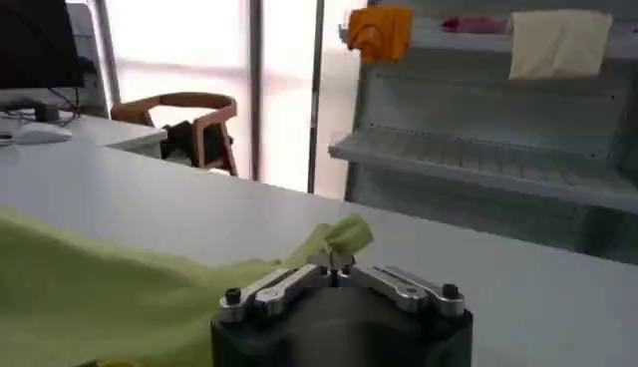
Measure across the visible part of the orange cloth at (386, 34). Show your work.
Physical size ≈ 17.8 cm
Edges: (348, 34), (410, 34)
Size in pixels = 410 - 348 = 62 px
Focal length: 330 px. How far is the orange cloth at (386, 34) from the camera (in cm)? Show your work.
Depth = focal length * physical size / size in pixels = 330 * 17.8 / 62 = 94.7 cm
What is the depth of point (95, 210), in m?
0.473
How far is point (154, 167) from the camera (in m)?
0.655
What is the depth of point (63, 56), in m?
0.978
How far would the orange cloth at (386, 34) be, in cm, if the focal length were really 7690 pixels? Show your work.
Depth = focal length * physical size / size in pixels = 7690 * 17.8 / 62 = 2207.8 cm
